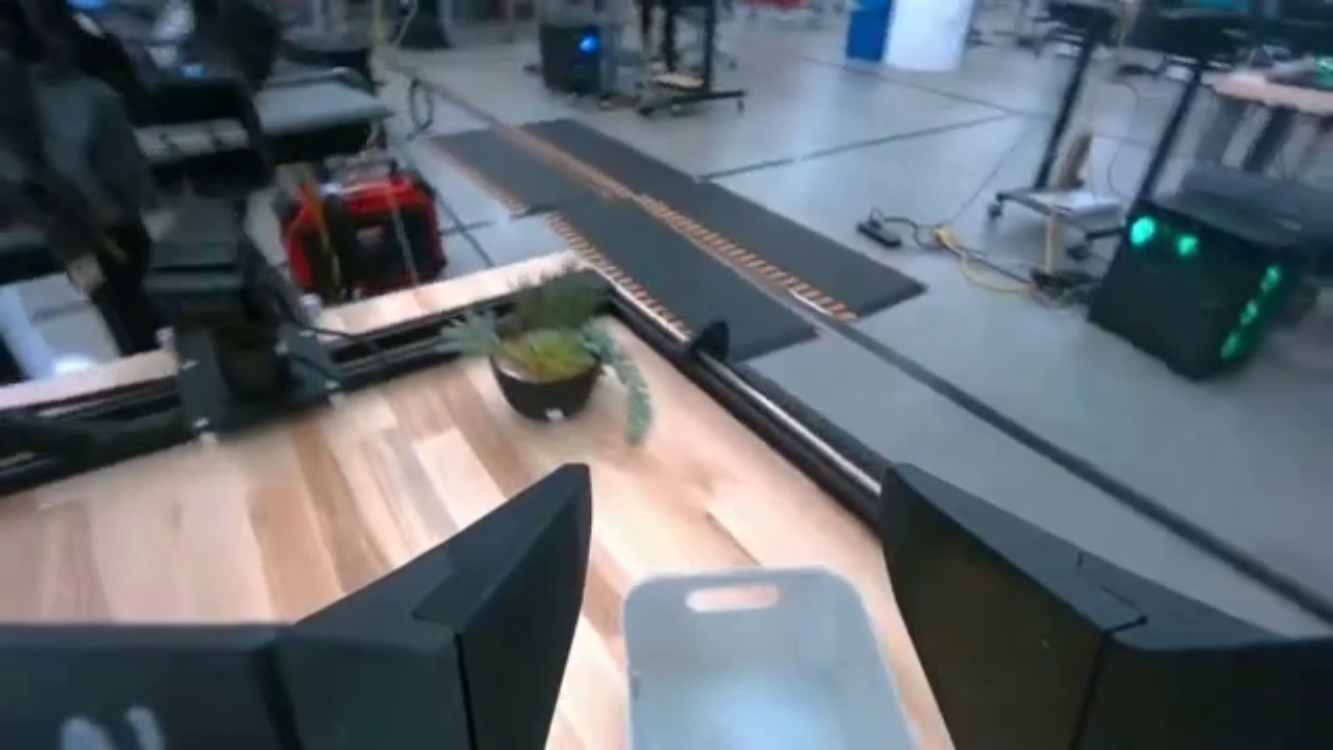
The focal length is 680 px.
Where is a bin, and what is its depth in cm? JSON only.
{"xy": [761, 657], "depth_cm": 42.2}
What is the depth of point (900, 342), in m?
2.446
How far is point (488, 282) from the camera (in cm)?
82.8
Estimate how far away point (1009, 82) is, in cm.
575.2
